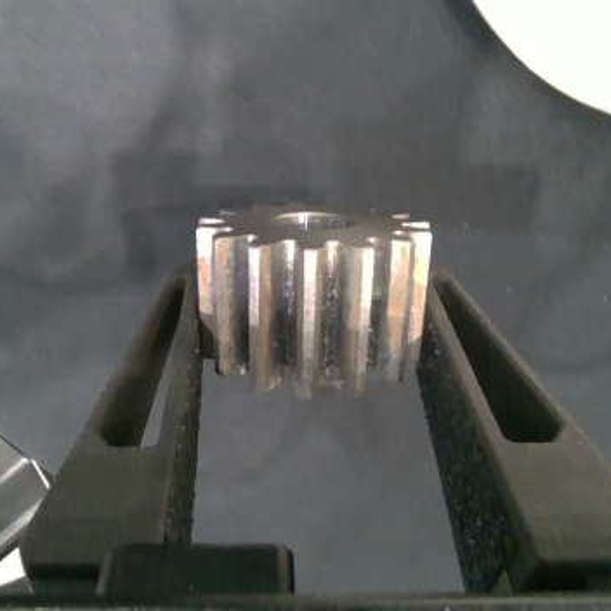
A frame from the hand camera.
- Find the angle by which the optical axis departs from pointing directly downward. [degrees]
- 36°
